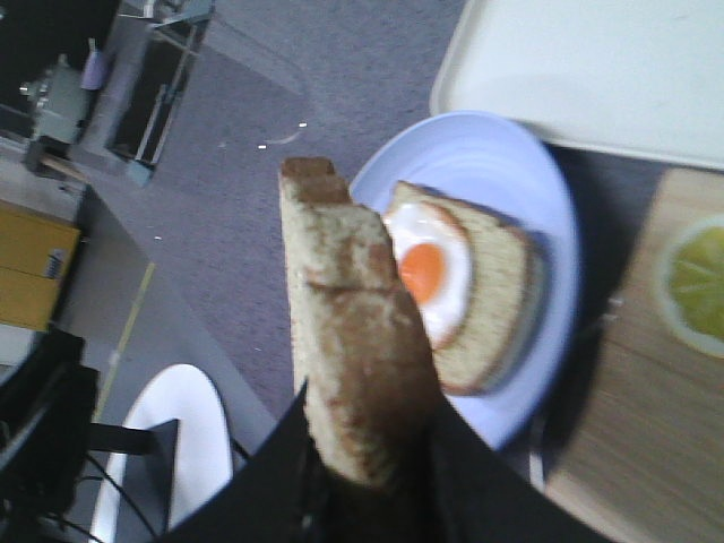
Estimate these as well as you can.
<question>Which of point column 475, row 93 or point column 494, row 432 is the shorter distance from the camera?</question>
<answer>point column 494, row 432</answer>
<question>Depth estimate for point column 238, row 329, please. Measure in metres. Round it.</question>
<answer>0.57 m</answer>
<question>Point column 542, row 155 or point column 664, row 242, farther from camera?</question>
<answer>point column 542, row 155</answer>
<question>What's the depth of point column 350, row 145 in this frame? Measure in metres. Round it.</question>
<answer>0.50 m</answer>
<question>Point column 578, row 140 — depth? Measure in metres. Round it.</question>
<answer>0.30 m</answer>
<question>Please compute the straight-line distance between point column 664, row 242 and point column 350, row 145. Measure in metres. Round it.</question>
<answer>0.31 m</answer>
